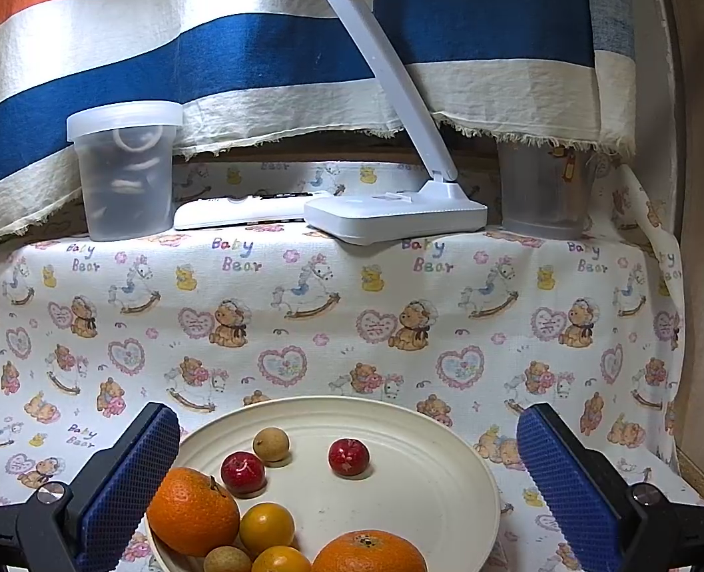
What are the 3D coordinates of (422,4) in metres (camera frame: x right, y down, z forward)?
(0.049, -0.192, 0.228)

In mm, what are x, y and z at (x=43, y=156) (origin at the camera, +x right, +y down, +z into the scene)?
(-259, -109, 258)

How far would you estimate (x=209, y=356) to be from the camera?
29.0cm

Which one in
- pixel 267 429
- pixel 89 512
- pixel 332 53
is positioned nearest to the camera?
pixel 89 512

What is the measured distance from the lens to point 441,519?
0.20 meters

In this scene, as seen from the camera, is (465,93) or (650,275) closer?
(465,93)

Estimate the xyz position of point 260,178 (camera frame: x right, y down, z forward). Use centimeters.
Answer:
(-8.7, -10.3, 37.4)

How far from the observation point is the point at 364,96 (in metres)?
0.34

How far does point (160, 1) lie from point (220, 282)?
0.27 meters

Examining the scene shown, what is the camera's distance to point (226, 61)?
269 mm

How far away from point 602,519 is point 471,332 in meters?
0.23

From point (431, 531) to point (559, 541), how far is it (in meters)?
0.09

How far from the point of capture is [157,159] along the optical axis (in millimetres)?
286

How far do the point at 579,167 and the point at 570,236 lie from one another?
2.20 inches

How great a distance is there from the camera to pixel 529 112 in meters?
0.22

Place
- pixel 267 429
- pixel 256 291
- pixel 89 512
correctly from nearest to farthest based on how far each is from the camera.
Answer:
pixel 89 512 < pixel 267 429 < pixel 256 291

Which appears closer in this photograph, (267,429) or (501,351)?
(267,429)

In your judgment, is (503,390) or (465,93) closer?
(465,93)

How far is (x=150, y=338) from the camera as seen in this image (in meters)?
0.29

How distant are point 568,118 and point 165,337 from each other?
0.32 meters

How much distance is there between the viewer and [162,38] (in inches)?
11.53

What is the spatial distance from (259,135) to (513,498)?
1.085ft

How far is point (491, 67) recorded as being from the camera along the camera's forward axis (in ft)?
0.73
